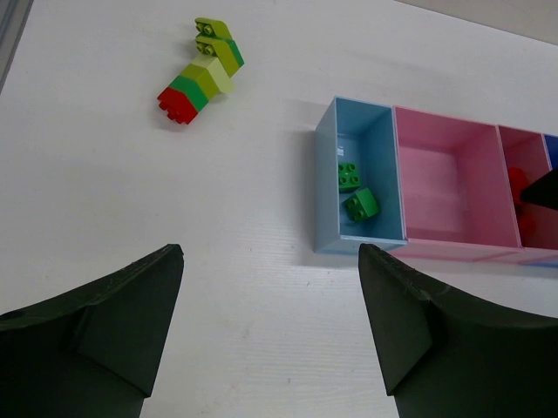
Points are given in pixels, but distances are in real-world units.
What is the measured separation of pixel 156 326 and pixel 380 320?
0.257 feet

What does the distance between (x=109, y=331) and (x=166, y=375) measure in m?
0.269

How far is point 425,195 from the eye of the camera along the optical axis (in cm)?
45.3

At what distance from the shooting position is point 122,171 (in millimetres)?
367

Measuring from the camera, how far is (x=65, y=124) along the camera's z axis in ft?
1.204

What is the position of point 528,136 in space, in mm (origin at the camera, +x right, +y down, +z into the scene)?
(330, -104, 451)

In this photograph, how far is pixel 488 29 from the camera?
0.603 meters

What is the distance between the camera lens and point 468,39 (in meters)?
0.580

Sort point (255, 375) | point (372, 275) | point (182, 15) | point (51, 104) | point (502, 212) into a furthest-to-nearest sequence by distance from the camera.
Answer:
point (182, 15)
point (502, 212)
point (51, 104)
point (255, 375)
point (372, 275)

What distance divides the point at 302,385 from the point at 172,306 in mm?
259

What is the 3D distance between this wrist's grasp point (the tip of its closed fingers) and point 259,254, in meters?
0.229

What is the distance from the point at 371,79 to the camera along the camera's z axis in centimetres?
49.6

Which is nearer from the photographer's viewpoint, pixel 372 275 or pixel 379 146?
pixel 372 275

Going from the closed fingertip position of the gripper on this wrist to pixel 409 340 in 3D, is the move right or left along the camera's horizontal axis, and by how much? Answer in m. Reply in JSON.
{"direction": "right", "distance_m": 0.040}

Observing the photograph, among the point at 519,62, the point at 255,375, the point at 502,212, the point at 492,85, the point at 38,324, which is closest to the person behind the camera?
the point at 38,324

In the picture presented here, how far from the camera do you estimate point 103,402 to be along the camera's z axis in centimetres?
8.5

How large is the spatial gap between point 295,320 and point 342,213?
138mm

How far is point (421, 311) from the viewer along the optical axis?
82 mm

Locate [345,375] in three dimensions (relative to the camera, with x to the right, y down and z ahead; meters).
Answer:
(0.068, 0.172, 0.359)

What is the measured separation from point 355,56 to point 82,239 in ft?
1.427

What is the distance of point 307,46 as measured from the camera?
1.591 ft

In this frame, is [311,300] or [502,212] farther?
[502,212]

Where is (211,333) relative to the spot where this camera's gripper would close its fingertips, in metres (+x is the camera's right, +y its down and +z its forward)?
(-0.064, 0.103, 0.190)

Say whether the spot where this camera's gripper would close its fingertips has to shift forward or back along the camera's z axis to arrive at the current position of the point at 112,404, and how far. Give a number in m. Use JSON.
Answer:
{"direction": "back", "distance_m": 0.060}

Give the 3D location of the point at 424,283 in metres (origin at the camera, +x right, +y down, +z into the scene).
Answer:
(0.040, 0.020, 0.096)

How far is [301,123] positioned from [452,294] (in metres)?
0.382

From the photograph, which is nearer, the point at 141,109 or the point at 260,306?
the point at 260,306
